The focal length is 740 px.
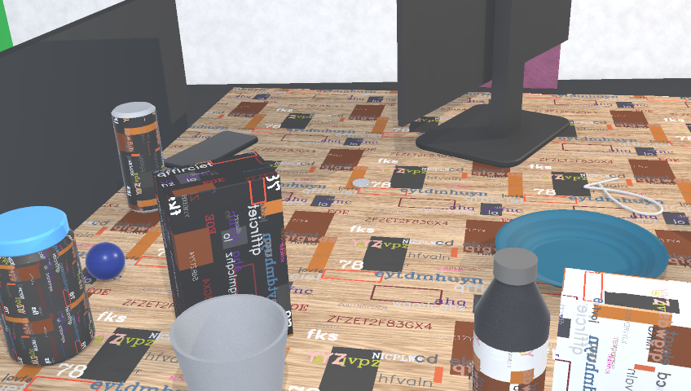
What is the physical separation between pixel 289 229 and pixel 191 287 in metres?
0.273

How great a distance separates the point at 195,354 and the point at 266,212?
13.1 cm

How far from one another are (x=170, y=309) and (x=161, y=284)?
51 millimetres

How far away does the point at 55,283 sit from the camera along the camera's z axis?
0.638 meters

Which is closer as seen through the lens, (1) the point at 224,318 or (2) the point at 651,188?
(1) the point at 224,318

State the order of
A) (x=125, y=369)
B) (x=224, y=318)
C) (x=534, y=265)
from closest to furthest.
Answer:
(x=534, y=265) < (x=224, y=318) < (x=125, y=369)

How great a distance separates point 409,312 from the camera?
2.372ft

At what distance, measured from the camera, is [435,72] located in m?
0.955

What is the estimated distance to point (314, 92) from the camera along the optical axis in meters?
1.393

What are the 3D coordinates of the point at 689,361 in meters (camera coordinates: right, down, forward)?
(0.180, 0.087, 0.389)

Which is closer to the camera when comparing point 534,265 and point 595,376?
point 595,376

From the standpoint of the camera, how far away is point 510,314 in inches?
20.15

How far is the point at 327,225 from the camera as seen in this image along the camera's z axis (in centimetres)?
89.8

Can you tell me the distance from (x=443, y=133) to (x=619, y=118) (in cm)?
29.9

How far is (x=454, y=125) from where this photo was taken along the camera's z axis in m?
1.171

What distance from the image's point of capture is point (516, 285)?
51.0cm

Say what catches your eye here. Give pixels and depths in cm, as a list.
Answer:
- ball [105, 261]: 77.8 cm
- phone [212, 149]: 112.1 cm
- bottle [511, 327]: 51.2 cm
- jar [41, 287]: 63.2 cm

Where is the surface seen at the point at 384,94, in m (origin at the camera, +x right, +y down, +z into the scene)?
(0.071, -0.187, 1.366)
